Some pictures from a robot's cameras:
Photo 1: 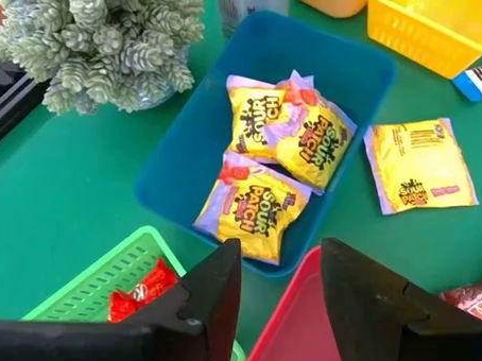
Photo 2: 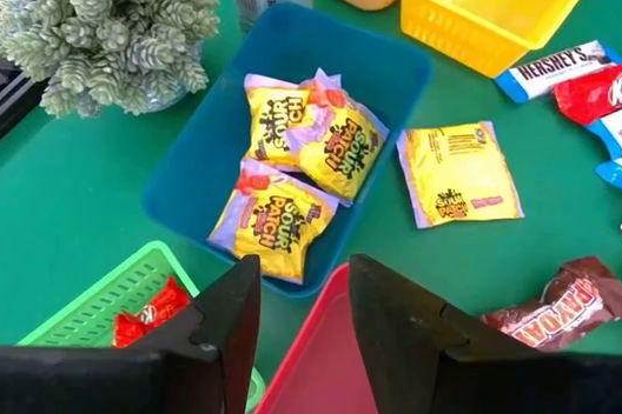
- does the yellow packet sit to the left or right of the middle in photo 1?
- Right.
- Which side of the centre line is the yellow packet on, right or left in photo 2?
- Right.
